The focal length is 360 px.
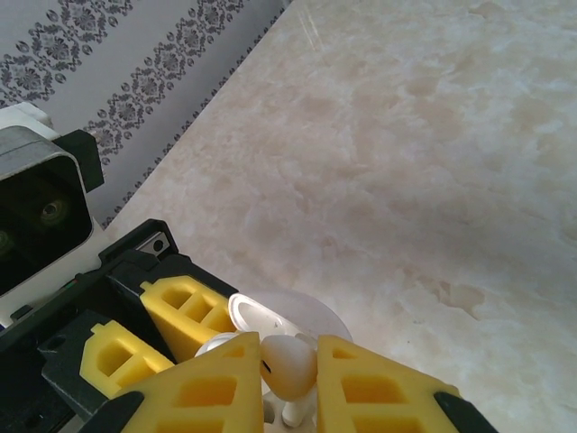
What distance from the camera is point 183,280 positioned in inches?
5.74

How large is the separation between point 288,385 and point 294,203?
0.375 metres

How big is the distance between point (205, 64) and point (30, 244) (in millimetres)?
652

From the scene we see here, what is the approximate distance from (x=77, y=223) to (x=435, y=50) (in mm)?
501

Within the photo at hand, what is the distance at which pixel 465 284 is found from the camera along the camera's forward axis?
329 mm

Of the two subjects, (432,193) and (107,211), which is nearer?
(432,193)

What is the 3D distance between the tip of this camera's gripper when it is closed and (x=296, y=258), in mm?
326

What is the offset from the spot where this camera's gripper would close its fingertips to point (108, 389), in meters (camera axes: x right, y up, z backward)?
(-0.057, -0.018, -0.017)

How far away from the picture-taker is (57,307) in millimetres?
133

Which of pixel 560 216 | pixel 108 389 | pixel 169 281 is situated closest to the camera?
pixel 108 389

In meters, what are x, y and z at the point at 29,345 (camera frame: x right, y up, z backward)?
(-0.093, -0.045, -0.126)

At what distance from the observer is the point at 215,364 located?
7.4 centimetres

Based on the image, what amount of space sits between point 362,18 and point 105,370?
2.035 ft

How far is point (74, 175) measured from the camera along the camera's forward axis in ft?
0.384

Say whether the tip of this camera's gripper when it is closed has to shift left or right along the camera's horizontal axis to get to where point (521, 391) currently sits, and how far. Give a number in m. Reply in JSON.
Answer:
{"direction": "right", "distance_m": 0.184}

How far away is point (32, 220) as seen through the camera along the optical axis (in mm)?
112

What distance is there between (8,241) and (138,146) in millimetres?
594

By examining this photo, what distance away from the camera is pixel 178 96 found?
67.2 centimetres

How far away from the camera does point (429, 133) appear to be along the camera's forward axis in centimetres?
42.1

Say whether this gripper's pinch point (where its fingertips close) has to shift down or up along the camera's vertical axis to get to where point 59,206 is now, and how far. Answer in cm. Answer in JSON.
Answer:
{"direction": "up", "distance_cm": 4.0}

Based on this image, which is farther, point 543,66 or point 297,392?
point 543,66

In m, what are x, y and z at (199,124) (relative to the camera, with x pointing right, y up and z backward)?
(-0.157, 0.168, -0.625)

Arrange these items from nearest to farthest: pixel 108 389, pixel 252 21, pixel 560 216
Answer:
pixel 108 389
pixel 560 216
pixel 252 21

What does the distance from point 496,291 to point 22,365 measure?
341 millimetres

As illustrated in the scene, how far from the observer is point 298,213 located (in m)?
0.447

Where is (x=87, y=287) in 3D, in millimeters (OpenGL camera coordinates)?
(-81, -27, -141)

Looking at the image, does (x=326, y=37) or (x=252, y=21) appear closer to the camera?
(x=326, y=37)
